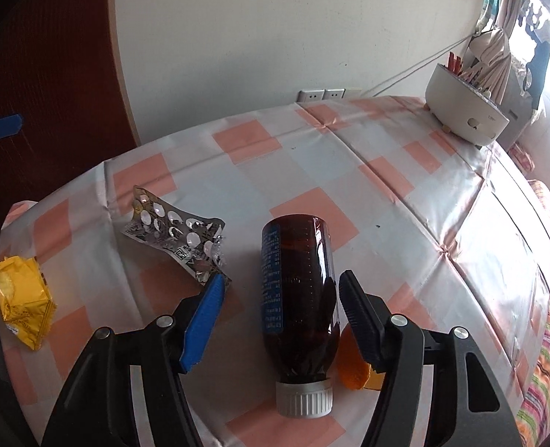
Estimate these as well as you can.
[request] Is the crumpled silver blister pack at (176, 237) or the orange scrap at (350, 366) the nearer one?
[reply] orange scrap
[request] Is point (133, 66) or the brown medicine bottle at (298, 285) the nearer one?
[reply] brown medicine bottle at (298, 285)
[request] Is point (275, 341) or the checked tablecloth at (317, 156) the nearer one?
[reply] point (275, 341)
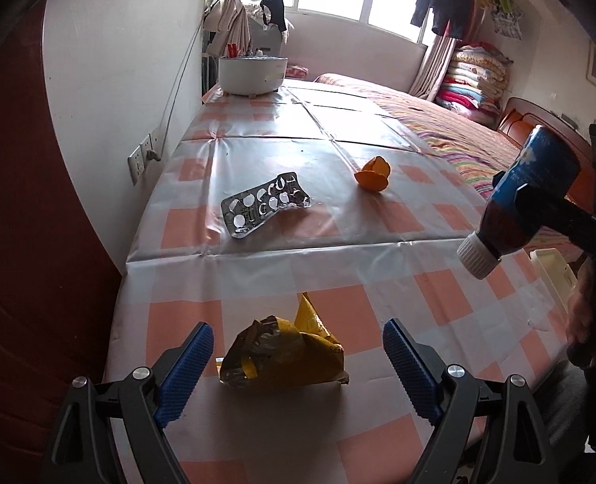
[request] Is the white round utensil holder at (253, 75) or point (102, 208) the nearer one?
[reply] point (102, 208)
[request] Is the crumpled yellow wrapper at (282, 358) or the desk at (282, 145) the nearer one?
[reply] crumpled yellow wrapper
[request] Is the striped cover at (457, 134) or point (380, 289) the nearer one?
[reply] point (380, 289)
